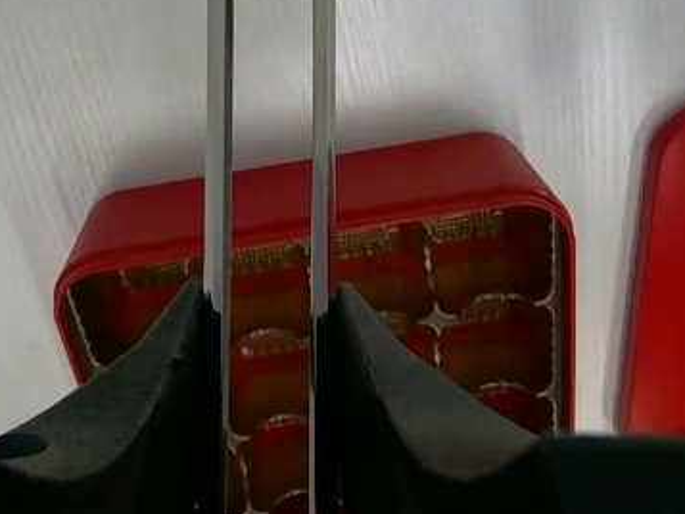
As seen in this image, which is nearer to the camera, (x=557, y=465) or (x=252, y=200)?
(x=557, y=465)

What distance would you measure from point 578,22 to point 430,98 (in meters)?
0.061

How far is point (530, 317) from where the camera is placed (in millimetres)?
297

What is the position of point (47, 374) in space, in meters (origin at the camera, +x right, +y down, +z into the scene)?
(-0.136, 0.054, 0.340)

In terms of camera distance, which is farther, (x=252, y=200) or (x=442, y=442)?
(x=252, y=200)

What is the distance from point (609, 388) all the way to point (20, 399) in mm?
278

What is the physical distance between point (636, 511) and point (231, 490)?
302 millimetres

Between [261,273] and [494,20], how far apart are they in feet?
0.423

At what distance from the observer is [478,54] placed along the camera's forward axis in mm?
285

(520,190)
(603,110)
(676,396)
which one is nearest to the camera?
(520,190)

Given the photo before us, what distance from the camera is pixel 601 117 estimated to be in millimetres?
302

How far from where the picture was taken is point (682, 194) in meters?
0.319

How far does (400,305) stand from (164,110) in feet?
0.382

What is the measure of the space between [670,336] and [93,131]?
0.269m

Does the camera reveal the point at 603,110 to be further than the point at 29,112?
Yes

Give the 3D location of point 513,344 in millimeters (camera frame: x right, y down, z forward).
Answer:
(69, 35, 317)

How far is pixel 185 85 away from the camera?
0.917 ft

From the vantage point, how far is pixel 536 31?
0.282 metres

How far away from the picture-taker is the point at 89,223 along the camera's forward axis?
28.1 cm

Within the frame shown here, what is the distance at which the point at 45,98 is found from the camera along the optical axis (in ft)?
0.908

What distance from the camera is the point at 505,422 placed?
79 mm

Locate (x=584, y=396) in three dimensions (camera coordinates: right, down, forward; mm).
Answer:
(114, 66, 373)

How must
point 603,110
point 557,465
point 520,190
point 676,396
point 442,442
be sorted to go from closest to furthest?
point 557,465, point 442,442, point 520,190, point 603,110, point 676,396
